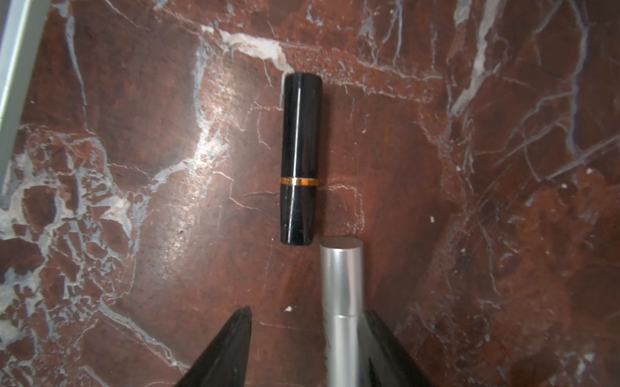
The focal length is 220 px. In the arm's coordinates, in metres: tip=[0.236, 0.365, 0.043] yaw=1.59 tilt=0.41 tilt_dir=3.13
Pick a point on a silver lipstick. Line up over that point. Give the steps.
Silver lipstick: at (342, 301)
Spot straight below the gripper: (303, 282)
Offset right in the image ≈ 0.020 m
Offset up in the image ≈ 0.000 m
Image right, in the arm's axes = (cos(yaw), sin(yaw)) = (cos(1.59), sin(1.59)) = (-0.019, 1.000)
Image up, in the arm's axes = (-sin(yaw), cos(yaw)) = (-1.000, -0.019)
Move = offset right × image right + offset up × image up = 0.020 × (-0.019, 1.000) + 0.000 × (-1.000, -0.019) = (0.000, 0.020) m
New position = tip + move = (0.236, 0.365) + (0.000, 0.020) = (0.236, 0.385) m
Distance to move = √(0.000² + 0.020²) = 0.02000 m
Lined up to begin with (within 0.02 m)? 0.02000 ≥ 0.02, so no
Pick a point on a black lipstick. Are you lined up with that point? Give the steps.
Black lipstick: at (300, 157)
Spot straight below the gripper: (303, 282)
Offset right in the image ≈ -0.003 m
Offset up in the image ≈ 0.066 m
Image right, in the arm's axes = (cos(yaw), sin(yaw)) = (cos(1.59), sin(1.59)) = (-0.019, 1.000)
Image up, in the arm's axes = (-sin(yaw), cos(yaw)) = (-1.000, -0.019)
Move = offset right × image right + offset up × image up = -0.003 × (-0.019, 1.000) + 0.066 × (-1.000, -0.019) = (-0.066, -0.004) m
New position = tip + move = (0.236, 0.365) + (-0.066, -0.004) = (0.170, 0.361) m
Distance to move = √((-0.066)² + (-0.004)²) = 0.066 m
Lined up (within 0.02 m)? 0.066 ≥ 0.02, so no
